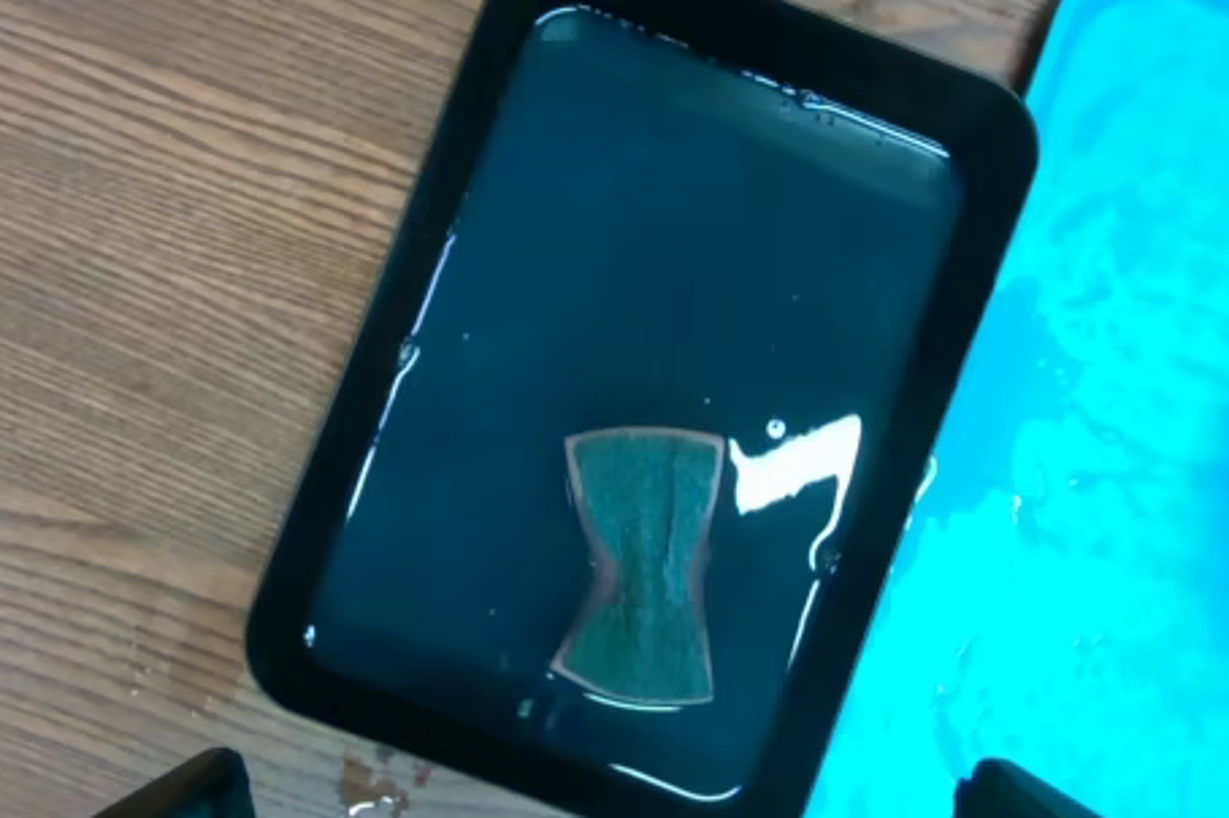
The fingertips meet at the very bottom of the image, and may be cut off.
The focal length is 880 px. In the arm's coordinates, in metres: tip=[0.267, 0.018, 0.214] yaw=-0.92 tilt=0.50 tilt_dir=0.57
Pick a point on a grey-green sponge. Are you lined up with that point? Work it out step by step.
Grey-green sponge: at (645, 564)
Spot straight below the gripper: (578, 608)
Offset right in the picture ≈ 0.023 m
Offset up in the picture ≈ 0.015 m
Picture right, in the arm's axes = (cos(yaw), sin(yaw)) = (cos(-0.92), sin(-0.92)) = (0.606, -0.796)
Picture up, in the arm's axes = (-sin(yaw), cos(yaw)) = (0.796, 0.606)
Move = offset right × picture right + offset up × picture up = 0.023 × (0.606, -0.796) + 0.015 × (0.796, 0.606) = (0.026, -0.009) m
Target = tip + move = (0.267, 0.018) + (0.026, -0.009) = (0.293, 0.009) m
Length of the move = √(0.026² + (-0.009)²) = 0.028 m
Lined up (within 0.02 m)? 0.028 ≥ 0.02, so no
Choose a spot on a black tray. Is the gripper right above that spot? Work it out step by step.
Black tray: at (361, 513)
Spot straight below the gripper: (578, 608)
Offset right in the picture ≈ -0.076 m
Offset up in the picture ≈ 0.032 m
Picture right, in the arm's axes = (cos(yaw), sin(yaw)) = (cos(-0.92), sin(-0.92)) = (0.606, -0.796)
Picture up, in the arm's axes = (-sin(yaw), cos(yaw)) = (0.796, 0.606)
Move = offset right × picture right + offset up × picture up = -0.076 × (0.606, -0.796) + 0.032 × (0.796, 0.606) = (-0.021, 0.080) m
Target = tip + move = (0.267, 0.018) + (-0.021, 0.080) = (0.246, 0.098) m
Length of the move = √((-0.021)² + 0.080²) = 0.083 m
Lined up (within 0.02 m)? 0.083 ≥ 0.02, so no
